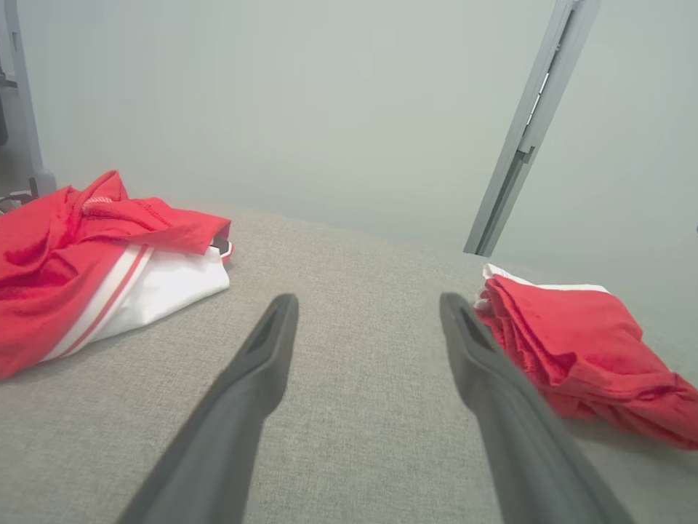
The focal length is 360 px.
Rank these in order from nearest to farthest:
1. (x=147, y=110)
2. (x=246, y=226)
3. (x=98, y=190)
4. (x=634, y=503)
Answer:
1. (x=634, y=503)
2. (x=98, y=190)
3. (x=246, y=226)
4. (x=147, y=110)

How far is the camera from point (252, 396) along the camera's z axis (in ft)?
0.245

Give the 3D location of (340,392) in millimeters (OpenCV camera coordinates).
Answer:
(-5, 87, 234)

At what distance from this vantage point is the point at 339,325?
29.0 cm

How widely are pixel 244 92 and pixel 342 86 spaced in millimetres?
182

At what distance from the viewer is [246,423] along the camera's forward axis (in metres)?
0.071

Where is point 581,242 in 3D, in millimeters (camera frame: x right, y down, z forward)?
(520, -43, 759)

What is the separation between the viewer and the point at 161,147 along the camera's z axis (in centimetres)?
74.5

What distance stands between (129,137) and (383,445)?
785 millimetres

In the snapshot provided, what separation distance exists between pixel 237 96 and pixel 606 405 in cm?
72.6

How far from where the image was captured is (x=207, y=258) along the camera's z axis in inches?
11.70

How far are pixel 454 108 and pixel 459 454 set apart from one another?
63.0 cm

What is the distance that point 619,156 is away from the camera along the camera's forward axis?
675 mm

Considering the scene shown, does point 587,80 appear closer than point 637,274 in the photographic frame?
Yes

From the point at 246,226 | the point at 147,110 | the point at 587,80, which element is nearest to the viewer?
the point at 246,226

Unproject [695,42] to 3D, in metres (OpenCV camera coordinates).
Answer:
(0.617, -0.395, 0.577)

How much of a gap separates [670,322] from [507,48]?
0.521 m

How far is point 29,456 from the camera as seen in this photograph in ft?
0.579

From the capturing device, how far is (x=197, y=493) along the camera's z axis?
56 millimetres

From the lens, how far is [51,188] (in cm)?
80.8

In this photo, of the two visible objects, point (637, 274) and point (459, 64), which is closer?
point (459, 64)

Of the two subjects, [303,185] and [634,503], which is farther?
[303,185]

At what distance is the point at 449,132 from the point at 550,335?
21.19 inches
